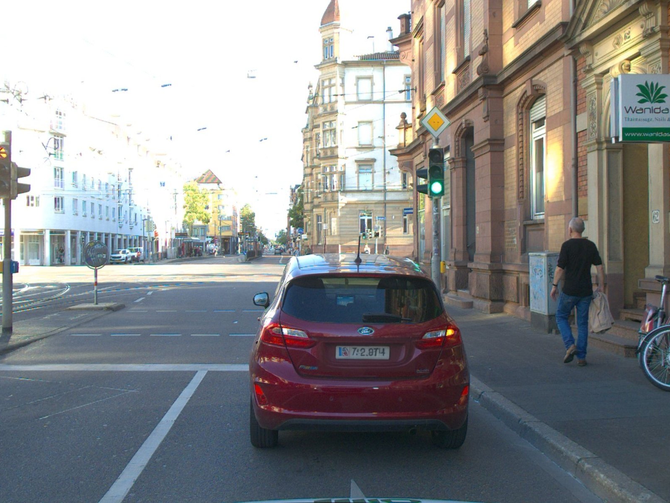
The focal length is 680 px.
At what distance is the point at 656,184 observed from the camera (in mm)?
8552

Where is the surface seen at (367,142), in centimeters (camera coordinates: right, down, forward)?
(302, -962, 6264)

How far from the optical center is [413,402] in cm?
463

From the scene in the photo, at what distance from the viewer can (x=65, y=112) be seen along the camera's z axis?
67376mm

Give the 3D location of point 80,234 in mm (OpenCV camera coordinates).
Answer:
(-26999, -1749, 71603)

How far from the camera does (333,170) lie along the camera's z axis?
6284 centimetres

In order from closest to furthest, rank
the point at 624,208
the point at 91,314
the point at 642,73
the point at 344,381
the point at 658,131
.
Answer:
1. the point at 344,381
2. the point at 658,131
3. the point at 642,73
4. the point at 624,208
5. the point at 91,314

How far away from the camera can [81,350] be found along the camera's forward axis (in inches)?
397

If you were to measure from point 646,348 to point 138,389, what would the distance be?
5.45 meters

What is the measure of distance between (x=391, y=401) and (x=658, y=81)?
5119 millimetres

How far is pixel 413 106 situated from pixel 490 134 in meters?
9.96

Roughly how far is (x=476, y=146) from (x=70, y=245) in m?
61.3

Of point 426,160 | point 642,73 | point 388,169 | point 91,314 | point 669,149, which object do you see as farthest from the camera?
point 388,169

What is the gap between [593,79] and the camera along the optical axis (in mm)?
10085

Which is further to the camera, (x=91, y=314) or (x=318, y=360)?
(x=91, y=314)

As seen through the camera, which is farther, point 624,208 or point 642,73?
point 624,208

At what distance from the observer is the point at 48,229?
215 feet

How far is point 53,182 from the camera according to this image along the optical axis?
66280 millimetres

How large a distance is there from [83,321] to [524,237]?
9095 mm

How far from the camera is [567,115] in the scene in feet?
37.1

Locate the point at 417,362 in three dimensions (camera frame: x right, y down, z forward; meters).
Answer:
(0.57, 0.73, 4.67)

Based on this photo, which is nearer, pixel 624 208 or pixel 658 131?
pixel 658 131

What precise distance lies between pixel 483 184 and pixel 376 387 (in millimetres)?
11104
